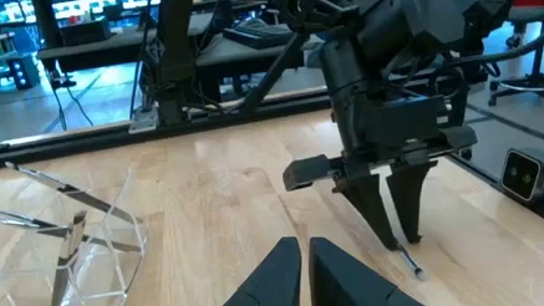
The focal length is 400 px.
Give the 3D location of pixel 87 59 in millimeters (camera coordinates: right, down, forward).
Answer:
(-518, -263, 1132)

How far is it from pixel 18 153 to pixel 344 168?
25.85 inches

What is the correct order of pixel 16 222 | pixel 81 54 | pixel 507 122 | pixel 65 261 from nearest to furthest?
pixel 65 261, pixel 16 222, pixel 81 54, pixel 507 122

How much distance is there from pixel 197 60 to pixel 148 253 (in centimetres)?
86.8

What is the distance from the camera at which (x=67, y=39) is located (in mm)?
1130

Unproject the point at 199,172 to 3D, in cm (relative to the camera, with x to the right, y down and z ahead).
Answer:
(-11.0, 3.0, 60.9)

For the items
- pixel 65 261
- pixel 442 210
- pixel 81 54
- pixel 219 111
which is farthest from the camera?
pixel 81 54

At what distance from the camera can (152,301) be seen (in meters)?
0.356

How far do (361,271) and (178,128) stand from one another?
71.9 centimetres

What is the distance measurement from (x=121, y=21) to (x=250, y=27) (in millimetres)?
422

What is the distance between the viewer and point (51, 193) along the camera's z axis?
23.60 inches

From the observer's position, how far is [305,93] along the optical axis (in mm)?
853

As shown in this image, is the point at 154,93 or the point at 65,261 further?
the point at 154,93

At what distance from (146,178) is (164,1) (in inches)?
10.32

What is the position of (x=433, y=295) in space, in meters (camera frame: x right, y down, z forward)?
(0.133, 0.117, 0.327)

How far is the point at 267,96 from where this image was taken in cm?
85.9

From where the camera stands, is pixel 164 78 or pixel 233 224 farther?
pixel 164 78

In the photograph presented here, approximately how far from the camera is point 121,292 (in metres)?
0.365

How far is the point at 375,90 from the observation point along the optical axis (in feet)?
1.152

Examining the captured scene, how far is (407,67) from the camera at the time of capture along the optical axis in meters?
0.353

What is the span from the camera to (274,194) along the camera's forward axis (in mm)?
516

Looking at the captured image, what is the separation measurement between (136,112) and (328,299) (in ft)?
2.702

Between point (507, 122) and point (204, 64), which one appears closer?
point (204, 64)
